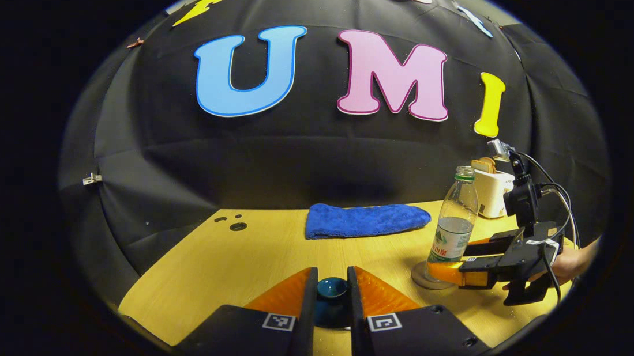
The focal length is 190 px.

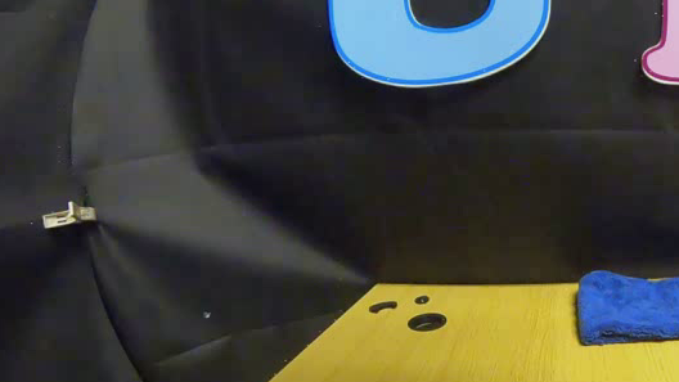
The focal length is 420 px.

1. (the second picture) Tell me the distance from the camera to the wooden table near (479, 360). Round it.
~42cm.
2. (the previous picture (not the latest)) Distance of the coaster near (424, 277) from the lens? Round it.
~24cm.
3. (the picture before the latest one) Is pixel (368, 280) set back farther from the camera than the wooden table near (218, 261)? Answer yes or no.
No.
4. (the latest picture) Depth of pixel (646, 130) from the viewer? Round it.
~41cm.
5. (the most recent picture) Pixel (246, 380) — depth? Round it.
~59cm.
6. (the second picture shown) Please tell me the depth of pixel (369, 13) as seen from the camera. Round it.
~51cm.
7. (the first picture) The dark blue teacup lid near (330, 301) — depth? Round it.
~10cm.
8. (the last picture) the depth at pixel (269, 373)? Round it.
~60cm.
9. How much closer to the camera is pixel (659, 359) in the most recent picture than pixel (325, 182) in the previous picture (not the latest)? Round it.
26cm.
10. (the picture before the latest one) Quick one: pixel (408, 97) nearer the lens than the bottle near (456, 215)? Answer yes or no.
No.
